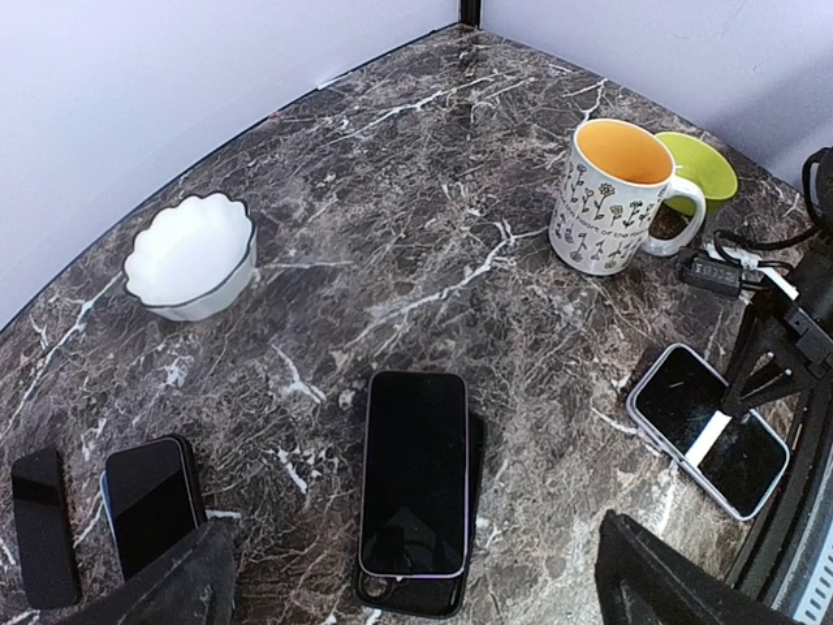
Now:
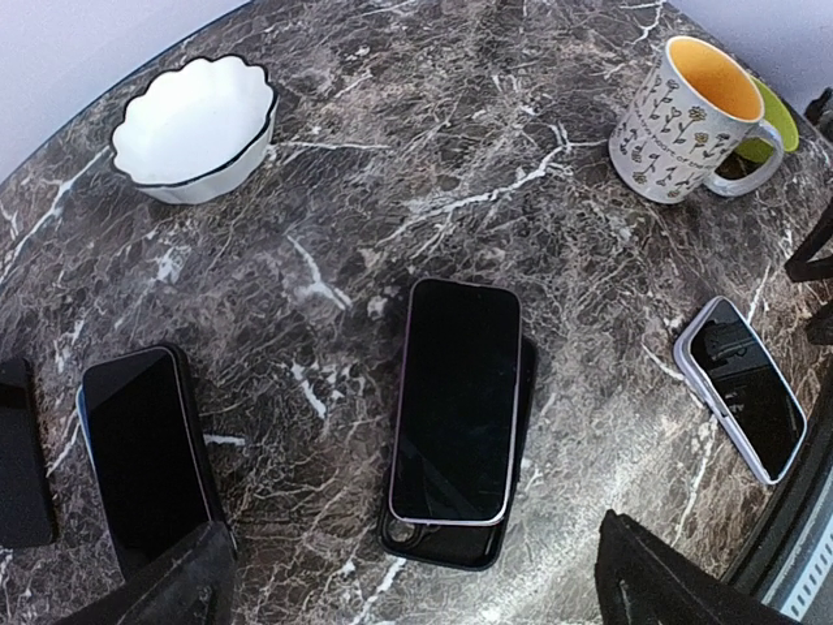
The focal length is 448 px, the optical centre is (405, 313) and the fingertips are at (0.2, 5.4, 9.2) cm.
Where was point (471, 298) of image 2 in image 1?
[421, 383]
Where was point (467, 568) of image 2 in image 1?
[435, 616]
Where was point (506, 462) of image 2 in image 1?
[463, 522]
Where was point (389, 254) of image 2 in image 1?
[356, 354]
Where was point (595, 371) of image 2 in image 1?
[545, 436]
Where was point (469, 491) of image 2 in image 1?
[430, 548]
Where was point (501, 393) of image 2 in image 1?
[453, 463]
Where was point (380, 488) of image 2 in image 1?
[355, 550]
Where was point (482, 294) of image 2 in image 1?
[431, 380]
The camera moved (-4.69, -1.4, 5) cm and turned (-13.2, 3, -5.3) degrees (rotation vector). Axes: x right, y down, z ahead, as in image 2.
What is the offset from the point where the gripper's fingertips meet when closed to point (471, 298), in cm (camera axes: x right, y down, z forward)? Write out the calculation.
In image 1: (421, 383)
Lens distortion: small
Without the rotation = (421, 383) rotated by (13.2, -3, 5.3) degrees = (396, 279)
Disparity in x = 396 − 471 = -75 px
Pixels from centre = 396 − 405 = -9 px
Depth = (focal length × move right − pixels from centre × move ahead) / disparity = (448 × (-4.69) − (-9) × 5) / (-75) = (-2101.12 − (-45)) / (-75) = -2056.12 / (-75) = 27.4 cm
Right of the camera = (x − centre x) × depth / focal length = (471 − 405) × 27.4 / 448 = 4.0 cm
Down from the camera = (y − centre y) × depth / focal length = (298 − 313) × 27.4 / 448 = -0.9 cm
From the fingertips = (right, down, depth) − fingertips = (4.0, -0.9, 27.4) − (0.2, 5.4, 9.2) = (3.8, -6.3, 18.2) cm
Is that point where the fingertips would close? no
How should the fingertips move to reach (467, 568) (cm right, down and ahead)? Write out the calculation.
In image 1: (435, 616)
Lens distortion: too large to triangulate
Depth ≈ 23.4 cm
Right of the camera ≈ 3.7 cm
Down from the camera ≈ 15.1 cm
From the fingertips = (right, down, depth) − fingertips = (3.7, 15.1, 23.4) − (0.2, 5.4, 9.2) = (3.5, 9.7, 14.2) cm
Is that point where the fingertips would close? no
